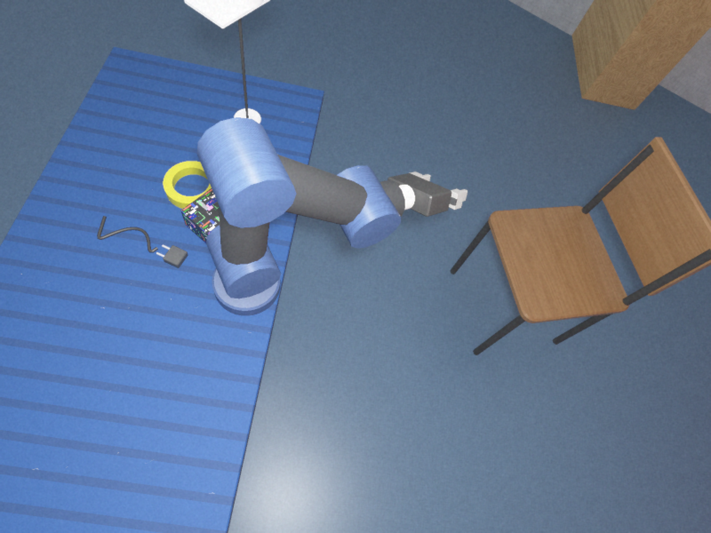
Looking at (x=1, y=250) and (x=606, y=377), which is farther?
(x=606, y=377)

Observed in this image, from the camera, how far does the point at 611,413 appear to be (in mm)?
1887

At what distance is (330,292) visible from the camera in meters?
1.941

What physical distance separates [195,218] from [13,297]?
34.7cm

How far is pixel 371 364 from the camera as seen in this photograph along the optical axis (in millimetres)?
1827

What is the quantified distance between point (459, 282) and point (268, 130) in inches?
49.24

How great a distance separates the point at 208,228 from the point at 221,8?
0.391 meters

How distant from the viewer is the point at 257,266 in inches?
29.25

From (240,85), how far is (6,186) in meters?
1.441

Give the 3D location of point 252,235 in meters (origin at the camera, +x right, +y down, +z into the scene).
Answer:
(-0.152, -0.045, 0.674)

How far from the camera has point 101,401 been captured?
77.0cm

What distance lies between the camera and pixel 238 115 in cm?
108.7

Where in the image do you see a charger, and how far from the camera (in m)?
(174,256), 0.892 m

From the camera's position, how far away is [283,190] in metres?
0.581

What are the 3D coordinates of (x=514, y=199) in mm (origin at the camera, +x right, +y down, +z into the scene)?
(814, -344, 2331)

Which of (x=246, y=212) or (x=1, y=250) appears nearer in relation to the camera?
(x=246, y=212)

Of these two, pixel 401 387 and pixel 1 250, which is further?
pixel 401 387

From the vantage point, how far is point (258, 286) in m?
0.797
